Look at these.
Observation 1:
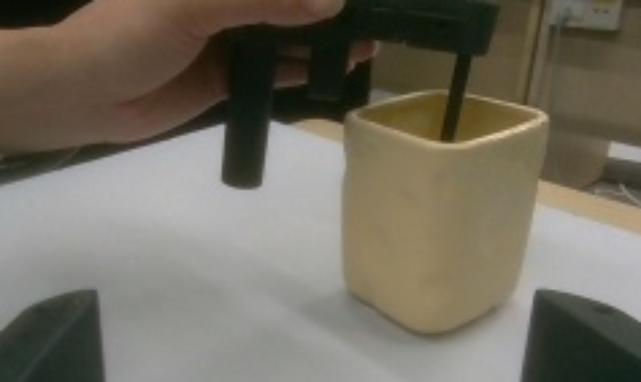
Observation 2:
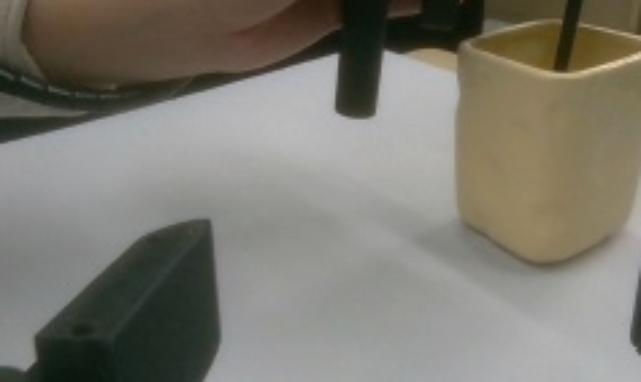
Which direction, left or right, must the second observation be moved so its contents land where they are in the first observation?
left
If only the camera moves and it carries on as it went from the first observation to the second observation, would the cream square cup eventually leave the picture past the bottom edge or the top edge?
the top edge
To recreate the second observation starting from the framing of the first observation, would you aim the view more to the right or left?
left
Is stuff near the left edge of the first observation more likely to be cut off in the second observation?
no
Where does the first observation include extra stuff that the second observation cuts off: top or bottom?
top
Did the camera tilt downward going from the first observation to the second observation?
yes
